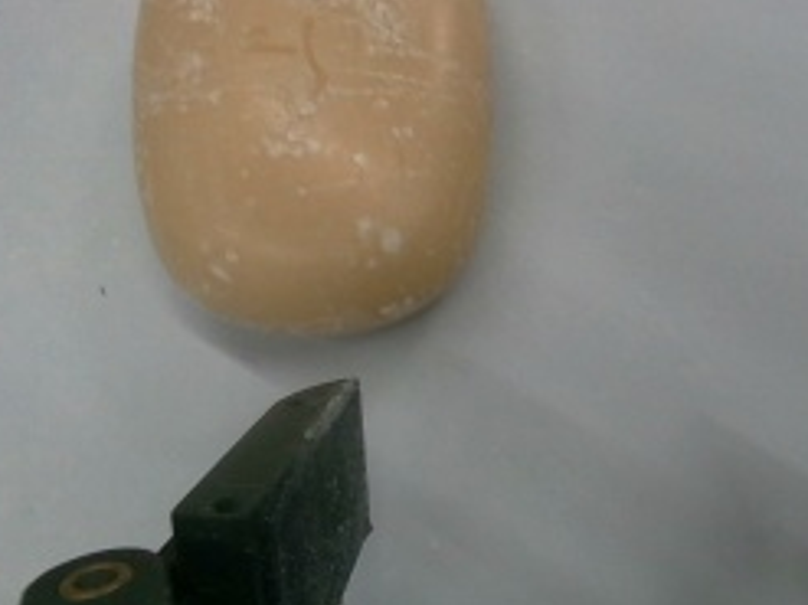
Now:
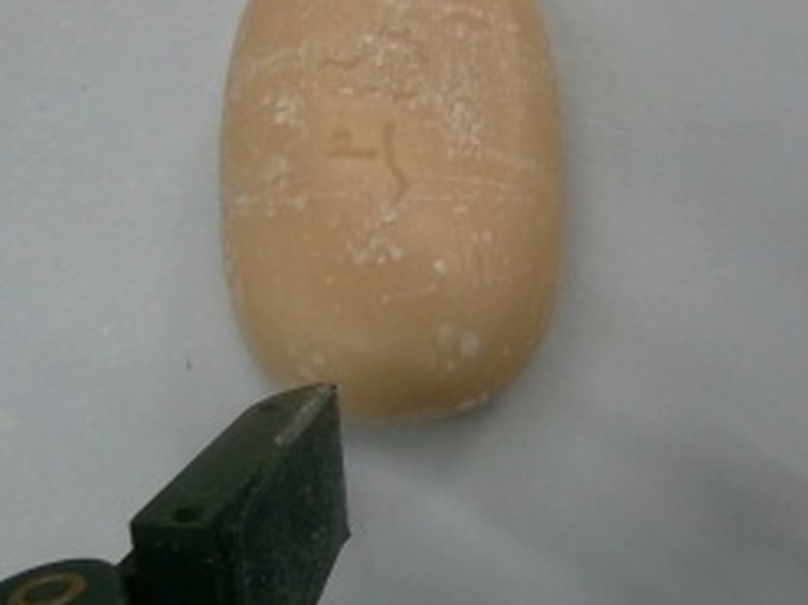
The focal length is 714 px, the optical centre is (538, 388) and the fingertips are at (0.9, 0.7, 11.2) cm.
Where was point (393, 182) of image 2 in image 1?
[311, 76]
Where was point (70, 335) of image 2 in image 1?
out of view
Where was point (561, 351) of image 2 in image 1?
[493, 270]
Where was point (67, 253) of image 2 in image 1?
out of view
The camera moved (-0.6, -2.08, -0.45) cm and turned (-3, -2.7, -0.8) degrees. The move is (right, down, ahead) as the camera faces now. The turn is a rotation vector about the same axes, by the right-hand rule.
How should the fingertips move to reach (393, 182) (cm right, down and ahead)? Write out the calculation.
Same point in image 1: (311, 76)
Lens distortion: small
Corrected for the turn = (311, 76) rotated by (3, 2.7, 0.8) degrees = (347, 32)
Parallax in y = 32 − 182 = -150 px
Pixels from centre = 32 − 388 = -356 px
Depth = (focal length × move down − pixels from centre × move ahead) / parallax = (714 × (-2.08) − (-356) × (-0.45)) / (-150) = (-1485.12 − 160.2) / (-150) = -1645.32 / (-150) = 11.0 cm
Right of the camera = (x − centre x) × depth / focal length = (393 − 538) × 11.0 / 714 = -2.2 cm
Down from the camera = (y − centre y) × depth / focal length = (182 − 388) × 11.0 / 714 = -3.2 cm
Offset = (right, down, depth) − fingertips = (-2.2, -3.2, 11.0) − (0.9, 0.7, 11.2) = (-3.1, -3.9, -0.2) cm
Would the fingertips close on that exact spot? no
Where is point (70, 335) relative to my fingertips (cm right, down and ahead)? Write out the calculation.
Same point in image 1: out of view, so can't triangulate
Estimated depth ≈ 13.4 cm
Right of the camera = (x − centre x) × depth / focal length = (70 − 538) × 13.4 / 714 = -8.8 cm
Down from the camera = (y − centre y) × depth / focal length = (335 − 388) × 13.4 / 714 = -1.0 cm
Offset = (right, down, depth) − fingertips = (-8.8, -1.0, 13.4) − (0.9, 0.7, 11.2) = (-9.7, -1.7, 2.2) cm
Would the fingertips close on that exact spot? no
